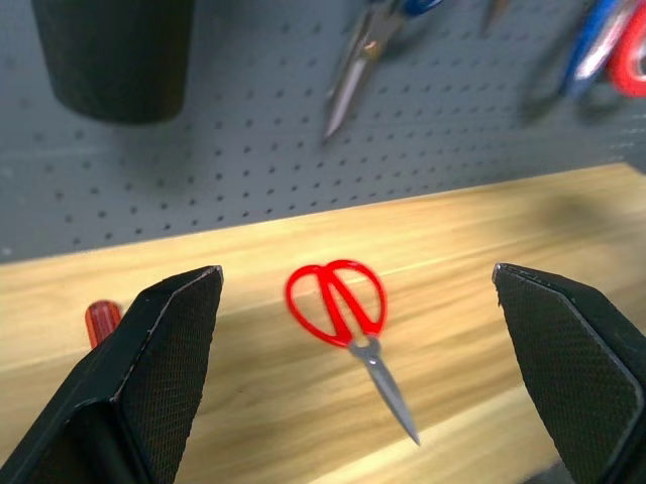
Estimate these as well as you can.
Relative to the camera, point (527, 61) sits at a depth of 15.3 inches.
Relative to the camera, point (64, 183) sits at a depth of 11.6 inches.
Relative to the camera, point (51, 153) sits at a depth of 10.9 inches.
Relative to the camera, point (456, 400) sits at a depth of 11.6 inches.
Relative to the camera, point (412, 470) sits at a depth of 10.0 inches.
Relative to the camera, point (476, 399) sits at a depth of 11.7 inches.
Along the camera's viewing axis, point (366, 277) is 14.5 inches out.
